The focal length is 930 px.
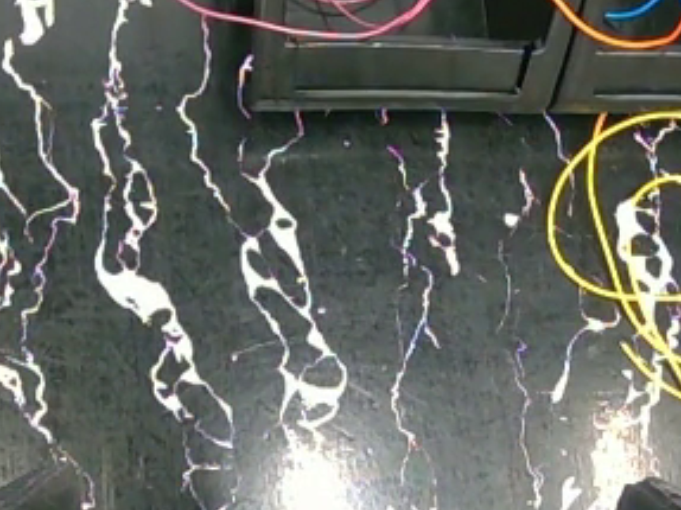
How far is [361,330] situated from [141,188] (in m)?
0.102

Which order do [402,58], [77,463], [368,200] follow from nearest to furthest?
[77,463], [402,58], [368,200]

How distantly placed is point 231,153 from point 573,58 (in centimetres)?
13.7

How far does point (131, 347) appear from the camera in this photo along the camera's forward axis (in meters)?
0.348

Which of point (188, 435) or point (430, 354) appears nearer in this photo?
point (188, 435)

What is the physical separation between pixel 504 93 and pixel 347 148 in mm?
66

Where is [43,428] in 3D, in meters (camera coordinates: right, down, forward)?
(-0.108, 0.063, 0.334)

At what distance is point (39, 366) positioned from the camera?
33.9 cm

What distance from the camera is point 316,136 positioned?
385mm

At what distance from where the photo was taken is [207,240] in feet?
1.196

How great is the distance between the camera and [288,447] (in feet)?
1.153

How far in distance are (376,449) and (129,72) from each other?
17.6cm

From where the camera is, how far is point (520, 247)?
394 mm

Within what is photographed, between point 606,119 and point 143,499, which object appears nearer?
point 143,499

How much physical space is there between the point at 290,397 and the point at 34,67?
6.25 inches

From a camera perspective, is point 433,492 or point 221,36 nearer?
point 433,492

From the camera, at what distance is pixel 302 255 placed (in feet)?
1.219

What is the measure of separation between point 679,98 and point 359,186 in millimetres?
138

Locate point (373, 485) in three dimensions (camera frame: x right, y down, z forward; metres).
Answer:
(0.013, 0.090, 0.355)

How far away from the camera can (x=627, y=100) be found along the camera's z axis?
1.260 ft

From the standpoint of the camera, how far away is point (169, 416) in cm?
34.5

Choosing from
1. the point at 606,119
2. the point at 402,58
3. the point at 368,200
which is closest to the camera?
the point at 402,58

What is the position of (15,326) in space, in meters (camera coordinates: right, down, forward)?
(-0.119, 0.026, 0.341)
